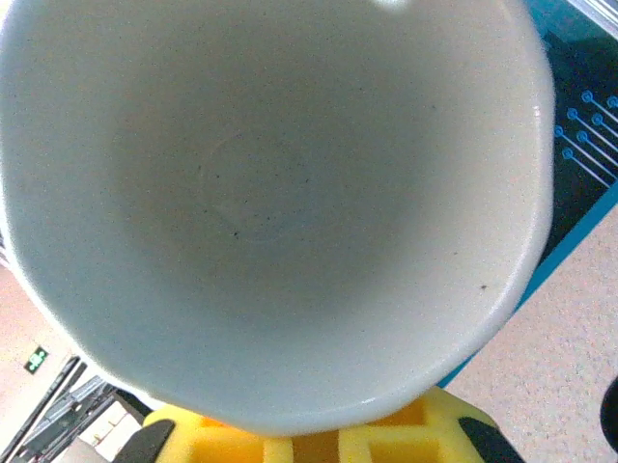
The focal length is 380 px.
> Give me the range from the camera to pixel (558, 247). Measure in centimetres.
roughly 66.2 centimetres
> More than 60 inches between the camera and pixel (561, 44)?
no
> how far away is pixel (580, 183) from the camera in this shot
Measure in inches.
roughly 25.8 inches
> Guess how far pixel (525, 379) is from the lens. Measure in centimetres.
roughly 50.9 centimetres
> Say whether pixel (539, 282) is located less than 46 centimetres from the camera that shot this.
no
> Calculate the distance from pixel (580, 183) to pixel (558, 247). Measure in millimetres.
roughly 118 millimetres
